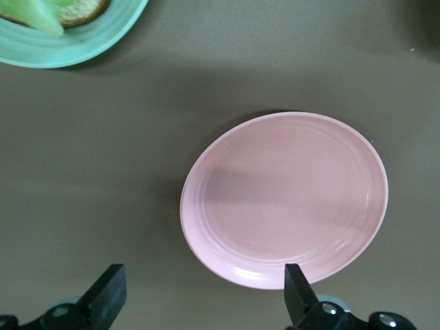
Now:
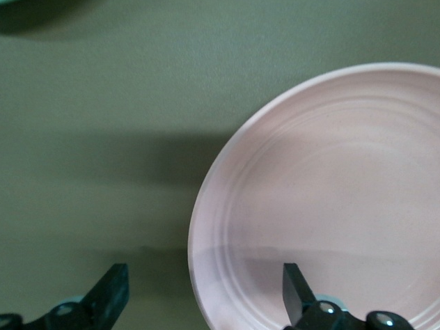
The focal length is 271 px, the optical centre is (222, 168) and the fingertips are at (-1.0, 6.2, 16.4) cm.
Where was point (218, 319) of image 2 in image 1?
[198, 248]
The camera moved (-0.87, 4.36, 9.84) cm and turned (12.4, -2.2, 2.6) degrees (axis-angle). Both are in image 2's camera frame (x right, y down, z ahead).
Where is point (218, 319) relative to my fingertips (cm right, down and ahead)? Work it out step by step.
In image 1: (198, 248)
Lens distortion: small
Without the rotation = (198, 248) rotated by (-12.4, 2.2, -2.6) degrees = (212, 318)
Disparity in x = 212 − 218 = -6 px, too small to triangulate
Depth ≈ 15.9 cm
Right of the camera = (x − centre x) × depth / focal length = (218 − 222) × 15.9 / 271 = -0.2 cm
Down from the camera = (y − centre y) × depth / focal length = (319 − 168) × 15.9 / 271 = 8.9 cm
Offset = (right, down, depth) − fingertips = (-0.2, 8.9, 15.9) − (-1.0, 6.2, 16.4) = (0.8, 2.7, -0.5) cm
Between the fingers? no
